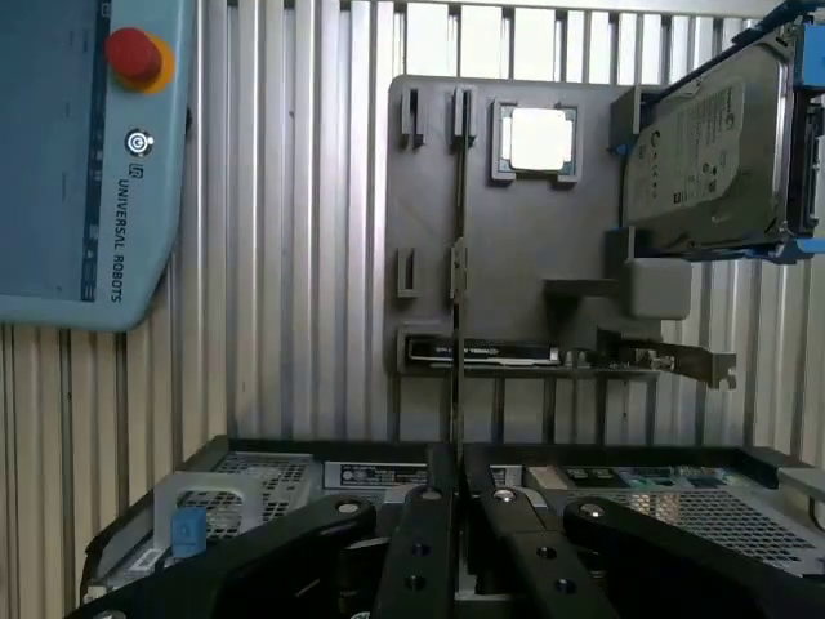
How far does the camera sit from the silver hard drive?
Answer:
26.7 cm
